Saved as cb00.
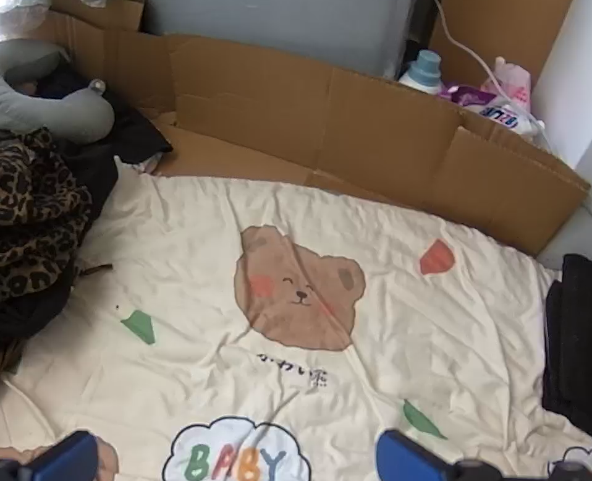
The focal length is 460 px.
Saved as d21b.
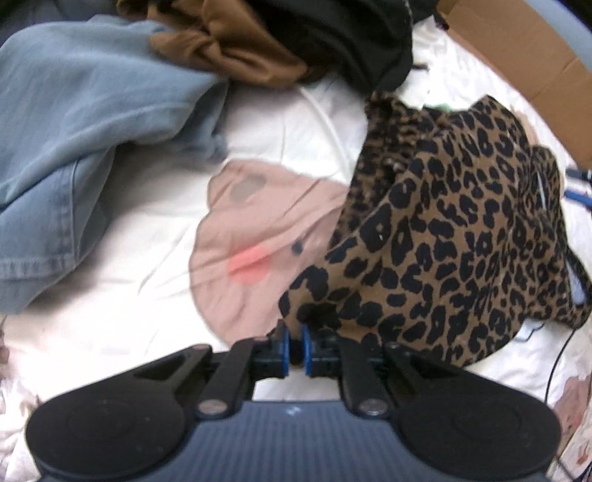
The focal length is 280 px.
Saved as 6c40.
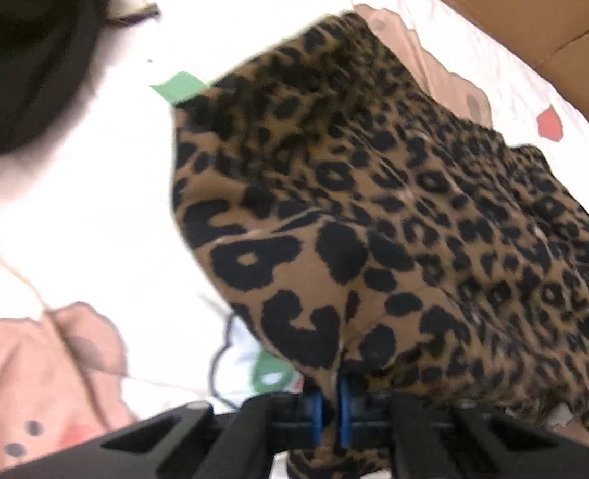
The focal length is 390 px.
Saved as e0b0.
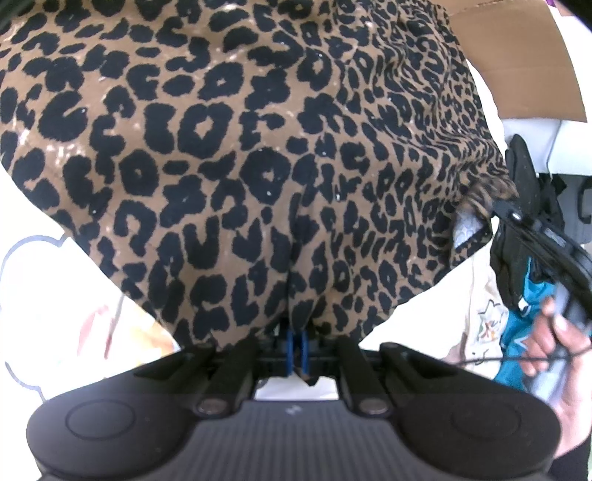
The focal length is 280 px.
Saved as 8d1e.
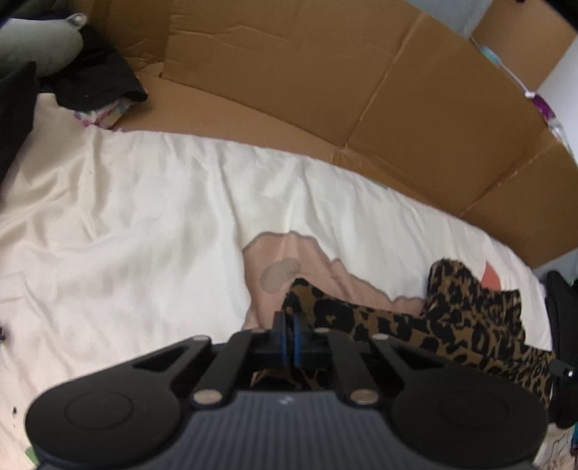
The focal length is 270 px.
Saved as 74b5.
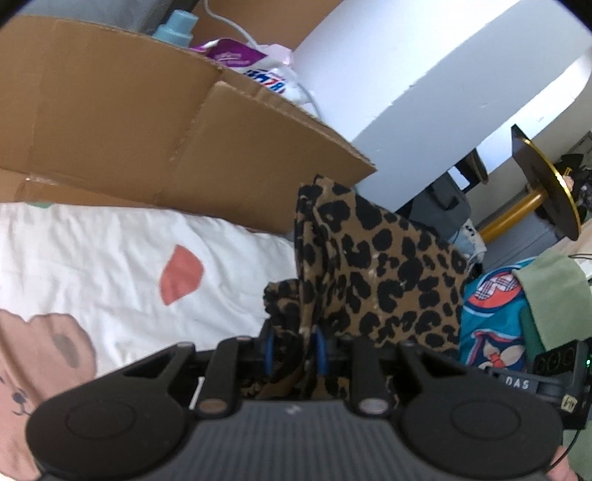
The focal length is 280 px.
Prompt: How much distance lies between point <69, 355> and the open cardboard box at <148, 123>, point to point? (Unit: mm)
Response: 222 millimetres.

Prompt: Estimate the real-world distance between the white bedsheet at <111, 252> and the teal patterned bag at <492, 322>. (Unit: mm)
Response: 621 millimetres.

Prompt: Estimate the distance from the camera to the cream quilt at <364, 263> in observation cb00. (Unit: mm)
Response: 595 millimetres.

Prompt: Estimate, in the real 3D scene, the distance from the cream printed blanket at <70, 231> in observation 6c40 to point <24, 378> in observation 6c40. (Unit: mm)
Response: 89 millimetres.

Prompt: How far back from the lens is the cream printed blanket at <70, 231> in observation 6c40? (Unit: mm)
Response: 202 millimetres.

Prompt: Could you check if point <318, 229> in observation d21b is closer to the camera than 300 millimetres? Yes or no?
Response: Yes.

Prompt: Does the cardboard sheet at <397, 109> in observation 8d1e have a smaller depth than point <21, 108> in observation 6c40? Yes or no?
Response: No.

